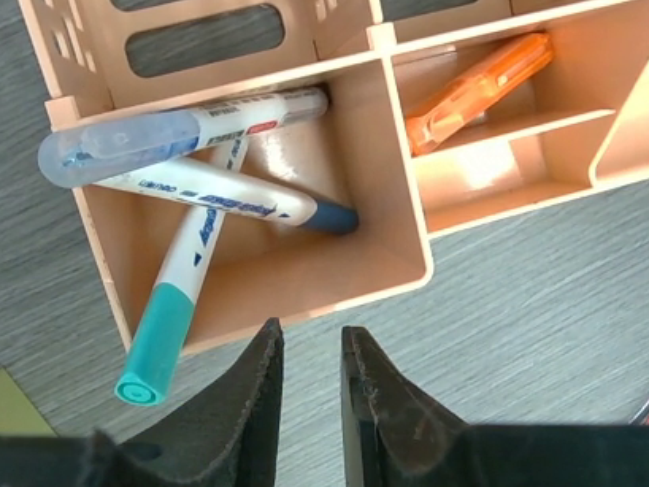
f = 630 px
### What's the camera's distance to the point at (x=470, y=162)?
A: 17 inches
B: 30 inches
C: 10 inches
C

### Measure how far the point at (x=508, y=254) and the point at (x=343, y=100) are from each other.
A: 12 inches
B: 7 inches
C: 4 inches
C

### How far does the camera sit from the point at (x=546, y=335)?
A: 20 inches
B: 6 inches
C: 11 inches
C

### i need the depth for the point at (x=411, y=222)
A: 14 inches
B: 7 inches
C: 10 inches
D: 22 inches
B

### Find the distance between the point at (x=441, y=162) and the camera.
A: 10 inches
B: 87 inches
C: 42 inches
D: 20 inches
A

